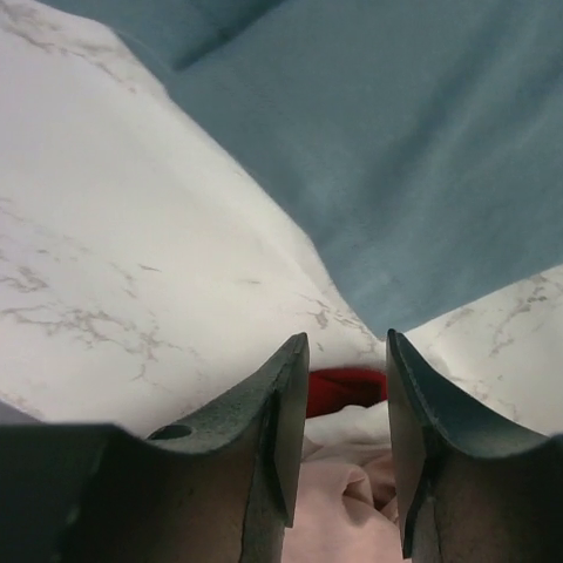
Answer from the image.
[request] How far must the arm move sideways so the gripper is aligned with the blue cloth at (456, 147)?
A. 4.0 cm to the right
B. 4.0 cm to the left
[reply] A
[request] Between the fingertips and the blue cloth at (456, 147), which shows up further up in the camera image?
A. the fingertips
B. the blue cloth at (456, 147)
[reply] B
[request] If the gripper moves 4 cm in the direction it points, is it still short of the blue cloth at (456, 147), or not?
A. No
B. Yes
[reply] B
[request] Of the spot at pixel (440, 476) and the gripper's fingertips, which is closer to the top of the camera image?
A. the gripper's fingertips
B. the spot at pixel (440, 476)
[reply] A
